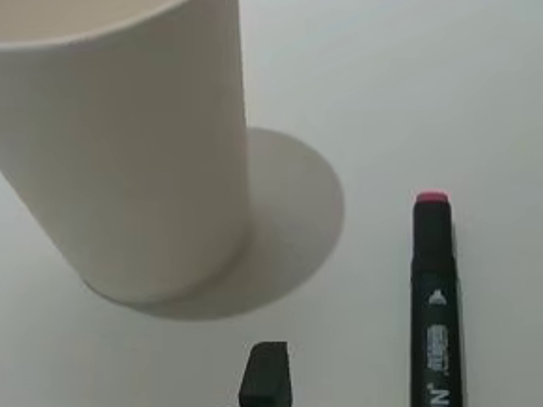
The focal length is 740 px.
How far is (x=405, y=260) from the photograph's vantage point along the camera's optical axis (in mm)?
254

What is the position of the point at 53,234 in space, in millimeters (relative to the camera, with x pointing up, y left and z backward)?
(-9, 64, -231)

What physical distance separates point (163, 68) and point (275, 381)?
7.7 centimetres

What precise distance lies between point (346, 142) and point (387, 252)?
0.059 m

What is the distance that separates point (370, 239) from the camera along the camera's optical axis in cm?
26.2

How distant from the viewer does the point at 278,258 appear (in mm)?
261

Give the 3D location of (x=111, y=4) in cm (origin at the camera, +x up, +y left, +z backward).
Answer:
(6.3, 5.0, -24.4)

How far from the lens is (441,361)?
8.26 inches

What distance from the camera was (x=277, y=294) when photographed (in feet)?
0.823

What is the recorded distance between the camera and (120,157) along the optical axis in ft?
0.642

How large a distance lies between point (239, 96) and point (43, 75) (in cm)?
6.5

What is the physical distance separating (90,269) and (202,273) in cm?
3.5

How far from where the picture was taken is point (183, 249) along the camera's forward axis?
23.6 cm

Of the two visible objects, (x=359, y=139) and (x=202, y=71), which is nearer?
(x=202, y=71)

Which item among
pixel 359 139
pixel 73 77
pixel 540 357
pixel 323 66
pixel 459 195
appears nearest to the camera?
pixel 73 77

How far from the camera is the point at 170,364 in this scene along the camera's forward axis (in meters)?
0.237

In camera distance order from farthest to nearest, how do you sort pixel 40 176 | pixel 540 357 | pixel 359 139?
1. pixel 359 139
2. pixel 540 357
3. pixel 40 176

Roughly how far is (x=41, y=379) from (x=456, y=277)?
0.133 metres

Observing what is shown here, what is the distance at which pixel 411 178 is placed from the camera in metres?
0.280

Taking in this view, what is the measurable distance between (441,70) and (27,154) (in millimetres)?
195

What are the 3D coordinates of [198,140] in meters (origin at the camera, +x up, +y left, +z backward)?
(0.017, 0.019, -0.206)

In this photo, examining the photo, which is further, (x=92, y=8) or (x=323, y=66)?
(x=323, y=66)

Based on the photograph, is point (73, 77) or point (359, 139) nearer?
point (73, 77)
